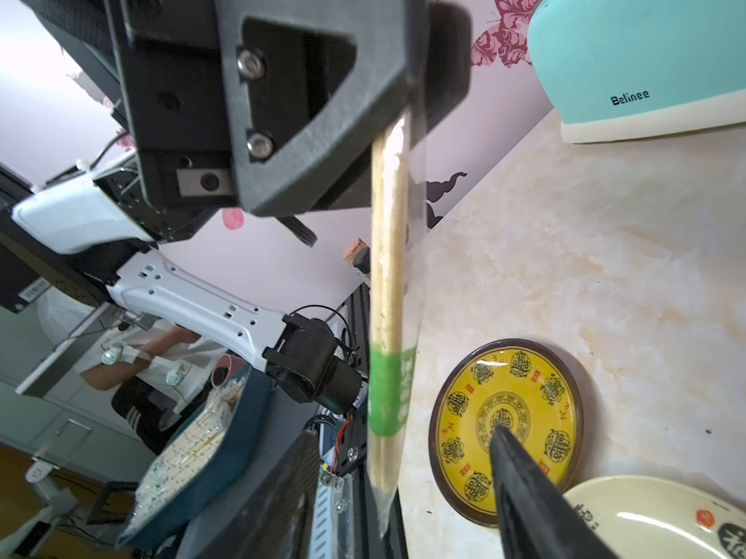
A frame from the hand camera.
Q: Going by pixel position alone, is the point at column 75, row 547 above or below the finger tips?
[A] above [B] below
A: B
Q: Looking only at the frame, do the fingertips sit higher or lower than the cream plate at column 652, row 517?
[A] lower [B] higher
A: B
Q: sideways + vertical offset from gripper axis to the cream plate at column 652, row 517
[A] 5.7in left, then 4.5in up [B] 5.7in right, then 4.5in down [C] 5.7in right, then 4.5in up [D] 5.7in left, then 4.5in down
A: B
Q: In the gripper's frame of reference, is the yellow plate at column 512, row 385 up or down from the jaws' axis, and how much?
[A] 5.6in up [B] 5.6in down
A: B
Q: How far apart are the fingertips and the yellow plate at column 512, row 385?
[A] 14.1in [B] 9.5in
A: B
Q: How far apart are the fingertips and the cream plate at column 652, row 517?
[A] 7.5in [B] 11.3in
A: A
